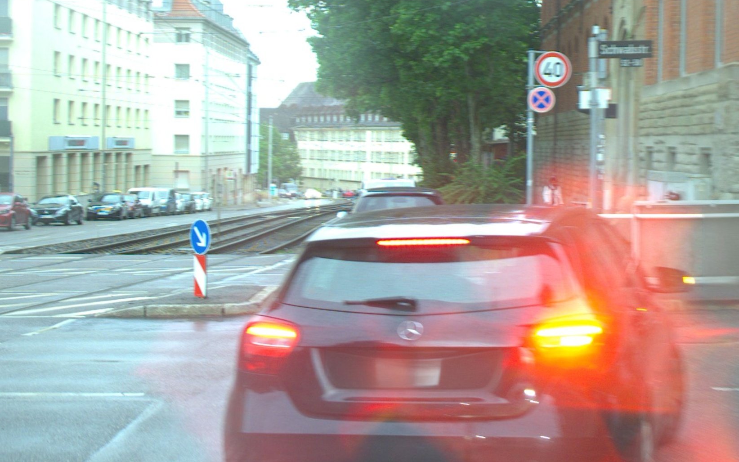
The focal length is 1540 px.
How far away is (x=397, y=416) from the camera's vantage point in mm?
5839

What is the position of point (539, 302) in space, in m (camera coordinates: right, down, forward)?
(0.65, 0.27, 5.84)

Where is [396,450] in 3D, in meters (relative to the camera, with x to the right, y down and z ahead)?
(0.10, 0.83, 5.86)

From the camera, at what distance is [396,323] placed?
5.77m

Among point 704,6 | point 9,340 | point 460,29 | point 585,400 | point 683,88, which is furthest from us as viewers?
point 460,29

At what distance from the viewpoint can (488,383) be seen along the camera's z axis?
5785mm

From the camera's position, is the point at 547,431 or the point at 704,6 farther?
the point at 704,6

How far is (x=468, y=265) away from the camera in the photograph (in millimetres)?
5871

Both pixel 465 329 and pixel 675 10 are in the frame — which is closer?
pixel 465 329

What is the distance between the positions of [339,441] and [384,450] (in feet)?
0.68

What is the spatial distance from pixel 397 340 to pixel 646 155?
112 ft

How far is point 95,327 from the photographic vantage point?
17038 mm

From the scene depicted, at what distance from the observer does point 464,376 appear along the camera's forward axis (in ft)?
19.0

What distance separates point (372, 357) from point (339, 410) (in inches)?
9.5

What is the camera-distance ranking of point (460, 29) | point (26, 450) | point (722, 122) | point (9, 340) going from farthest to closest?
point (460, 29), point (722, 122), point (9, 340), point (26, 450)

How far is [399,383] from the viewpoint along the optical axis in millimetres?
5782

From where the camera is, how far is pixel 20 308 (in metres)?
18.8

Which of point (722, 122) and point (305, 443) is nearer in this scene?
point (305, 443)

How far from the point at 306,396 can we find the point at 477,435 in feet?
2.34

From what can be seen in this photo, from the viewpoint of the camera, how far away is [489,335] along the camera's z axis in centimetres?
579

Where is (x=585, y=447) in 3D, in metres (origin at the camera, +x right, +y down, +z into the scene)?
(0.80, 0.80, 5.74)

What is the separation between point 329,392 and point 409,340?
0.36 meters

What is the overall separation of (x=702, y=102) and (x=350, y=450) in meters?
24.5
